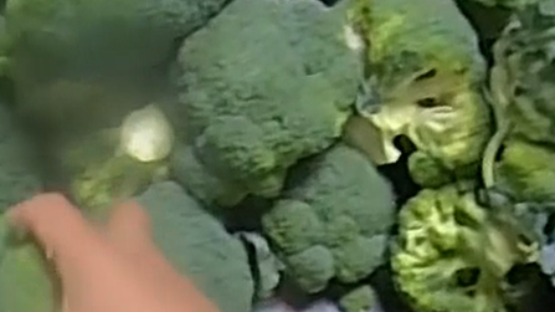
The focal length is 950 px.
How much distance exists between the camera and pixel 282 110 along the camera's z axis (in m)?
0.57

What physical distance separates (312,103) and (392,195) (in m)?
0.10

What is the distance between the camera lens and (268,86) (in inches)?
22.29

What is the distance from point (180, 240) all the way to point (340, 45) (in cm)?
16.5

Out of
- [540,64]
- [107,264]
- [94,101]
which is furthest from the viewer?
[94,101]

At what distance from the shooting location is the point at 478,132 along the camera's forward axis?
0.60 metres

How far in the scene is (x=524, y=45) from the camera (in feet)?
1.84

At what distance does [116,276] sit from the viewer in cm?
41.6

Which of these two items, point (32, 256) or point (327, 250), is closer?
point (32, 256)

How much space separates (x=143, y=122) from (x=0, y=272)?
206 mm

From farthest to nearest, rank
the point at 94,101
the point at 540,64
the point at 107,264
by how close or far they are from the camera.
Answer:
the point at 94,101 > the point at 540,64 > the point at 107,264

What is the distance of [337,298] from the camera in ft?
2.16

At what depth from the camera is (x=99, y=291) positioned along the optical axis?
0.41 meters

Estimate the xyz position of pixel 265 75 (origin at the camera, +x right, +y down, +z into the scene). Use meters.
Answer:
(-0.007, -0.048, 0.565)

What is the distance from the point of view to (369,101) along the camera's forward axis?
0.60m

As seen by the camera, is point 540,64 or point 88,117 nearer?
point 540,64

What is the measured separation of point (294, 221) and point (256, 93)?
96 millimetres

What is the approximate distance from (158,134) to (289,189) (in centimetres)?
9.3

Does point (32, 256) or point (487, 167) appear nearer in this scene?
point (32, 256)

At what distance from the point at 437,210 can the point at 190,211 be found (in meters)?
0.16

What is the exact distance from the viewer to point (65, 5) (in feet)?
1.75

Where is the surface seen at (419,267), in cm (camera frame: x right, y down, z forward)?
(9.3, 7.4, 62.8)

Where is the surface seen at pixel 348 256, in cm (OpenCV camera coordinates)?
(4.6, 6.6, 61.9)
